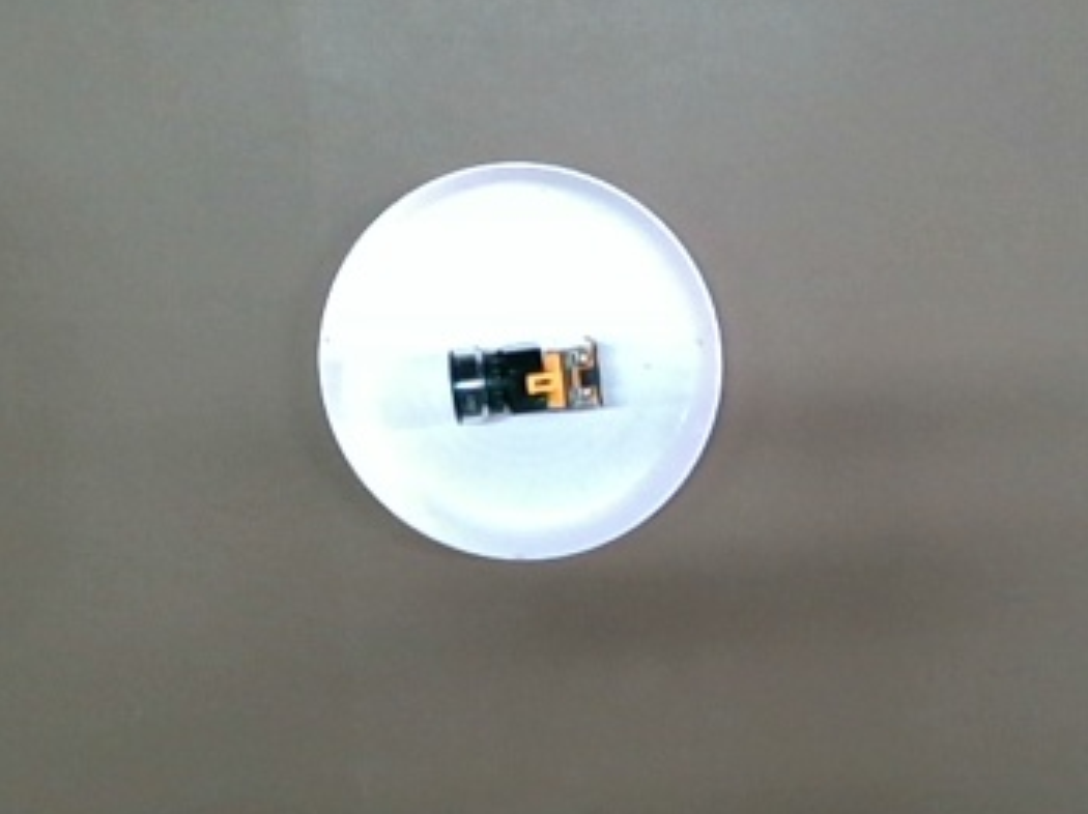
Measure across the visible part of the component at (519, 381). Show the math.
Actual span ≈ 6.7 cm
Edges: (453, 386), (599, 375)
Apparent span = √((599 − 453)² + (386 − 375)²) = 146 px
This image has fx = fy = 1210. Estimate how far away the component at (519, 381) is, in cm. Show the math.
Depth = focal length × actual span ÷ apparent span = 1210 × 6.7 ÷ 146 = 55.5 cm
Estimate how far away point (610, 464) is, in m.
0.580
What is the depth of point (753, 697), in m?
0.611
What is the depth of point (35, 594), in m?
0.595
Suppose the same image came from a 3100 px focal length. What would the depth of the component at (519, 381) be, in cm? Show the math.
Depth = focal length × actual span ÷ apparent span = 3100 × 6.7 ÷ 146 = 142.3 cm
